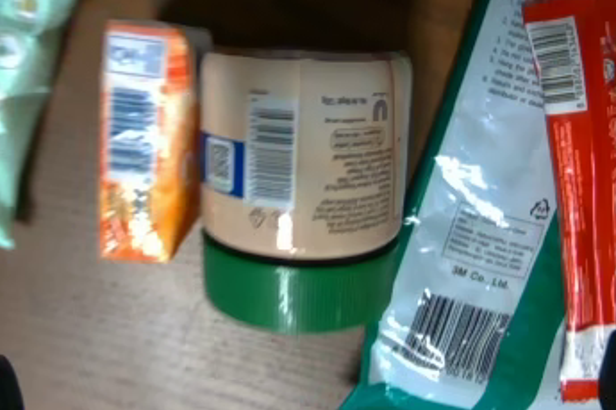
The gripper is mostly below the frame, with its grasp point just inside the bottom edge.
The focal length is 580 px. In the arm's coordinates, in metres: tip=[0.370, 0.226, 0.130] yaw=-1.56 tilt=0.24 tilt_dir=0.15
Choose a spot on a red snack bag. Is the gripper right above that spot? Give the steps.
Red snack bag: at (572, 22)
Spot straight below the gripper: (303, 255)
Gap right in the image ≈ 0.091 m
Gap up in the image ≈ 0.069 m
Image right, in the arm's axes = (cos(yaw), sin(yaw)) = (cos(-1.56), sin(-1.56)) = (0.011, -1.000)
Image up, in the arm's axes = (-sin(yaw), cos(yaw)) = (1.000, 0.011)
Move = gap right × image right + gap up × image up = 0.091 × (0.011, -1.000) + 0.069 × (1.000, 0.011) = (0.070, -0.090) m
New position = tip + move = (0.370, 0.226) + (0.070, -0.090) = (0.440, 0.136) m
Length of the move = √(0.070² + (-0.090)²) = 0.114 m
Lined up (within 0.02 m)? 0.114 ≥ 0.02, so no
